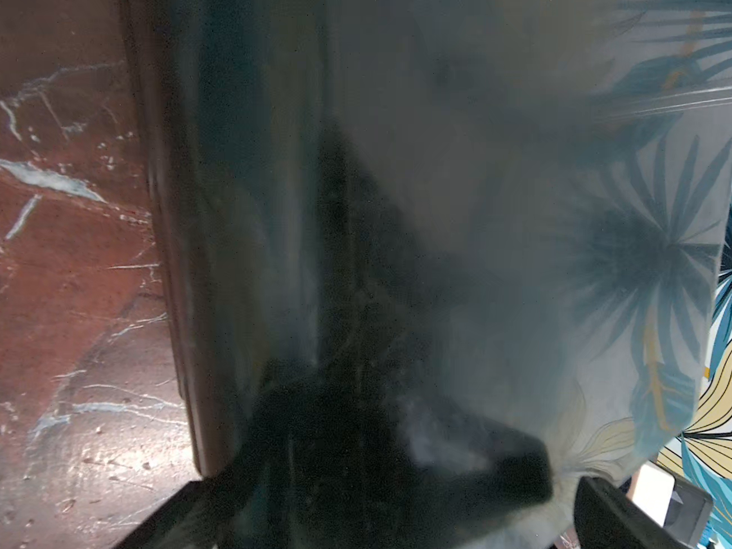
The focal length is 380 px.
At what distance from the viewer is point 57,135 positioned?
0.602 ft

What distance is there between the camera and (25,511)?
7.77 inches

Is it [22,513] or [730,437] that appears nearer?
[22,513]

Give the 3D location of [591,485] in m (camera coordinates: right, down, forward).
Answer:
(0.053, 0.047, 0.085)

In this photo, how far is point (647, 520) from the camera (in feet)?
0.23

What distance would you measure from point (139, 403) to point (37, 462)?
1.85 inches

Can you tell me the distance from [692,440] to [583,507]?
2.576ft

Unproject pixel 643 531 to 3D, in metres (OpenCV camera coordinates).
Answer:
(0.054, 0.047, 0.069)

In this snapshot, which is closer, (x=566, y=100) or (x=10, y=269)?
(x=566, y=100)

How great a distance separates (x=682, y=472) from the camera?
2.074ft

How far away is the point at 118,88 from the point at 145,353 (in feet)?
0.41

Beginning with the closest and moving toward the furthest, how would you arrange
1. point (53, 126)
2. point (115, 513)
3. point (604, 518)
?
point (604, 518) → point (53, 126) → point (115, 513)

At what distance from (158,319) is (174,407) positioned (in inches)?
1.94

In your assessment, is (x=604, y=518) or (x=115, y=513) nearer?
(x=604, y=518)

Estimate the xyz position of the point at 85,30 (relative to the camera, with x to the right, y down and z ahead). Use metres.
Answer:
(-0.126, -0.103, 0.182)

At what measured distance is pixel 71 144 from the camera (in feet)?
0.61

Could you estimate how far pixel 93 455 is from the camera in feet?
0.68

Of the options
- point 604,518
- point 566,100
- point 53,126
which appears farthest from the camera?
point 53,126

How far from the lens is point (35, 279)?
7.36 inches

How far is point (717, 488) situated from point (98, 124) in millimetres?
916

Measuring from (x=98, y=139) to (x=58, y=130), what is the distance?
14mm

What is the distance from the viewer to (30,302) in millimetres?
187

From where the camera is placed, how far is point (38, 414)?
0.20 m
